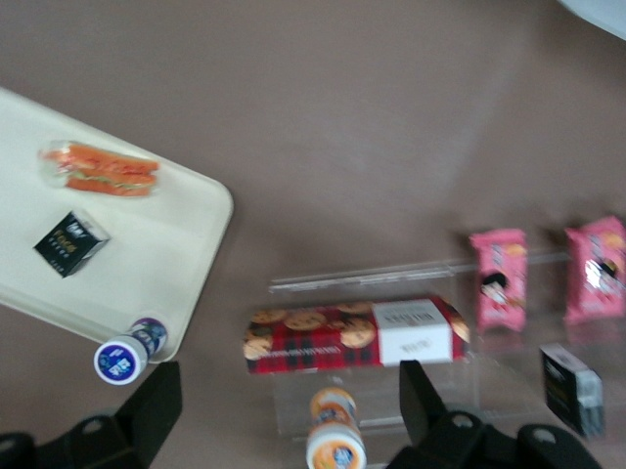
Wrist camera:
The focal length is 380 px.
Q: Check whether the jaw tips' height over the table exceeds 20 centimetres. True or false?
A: True.
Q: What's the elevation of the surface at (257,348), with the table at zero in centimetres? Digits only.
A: 11.2
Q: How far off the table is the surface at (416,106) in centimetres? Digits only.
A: 0.0
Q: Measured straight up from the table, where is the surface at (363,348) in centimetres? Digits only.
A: 11.2
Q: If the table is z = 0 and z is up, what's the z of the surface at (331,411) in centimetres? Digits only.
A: 13.0
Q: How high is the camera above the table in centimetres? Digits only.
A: 48.9
